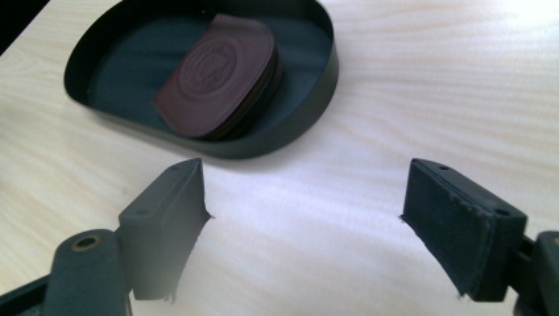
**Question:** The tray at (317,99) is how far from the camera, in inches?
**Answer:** about 7.7 inches

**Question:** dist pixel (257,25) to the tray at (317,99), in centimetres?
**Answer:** about 8.3 centimetres

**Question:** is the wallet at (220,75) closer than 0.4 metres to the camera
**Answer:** yes

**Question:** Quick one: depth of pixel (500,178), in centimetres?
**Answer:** about 15.8 centimetres

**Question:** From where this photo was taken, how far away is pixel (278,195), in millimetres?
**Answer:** about 196 millimetres

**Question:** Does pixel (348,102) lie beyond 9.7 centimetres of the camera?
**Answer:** yes

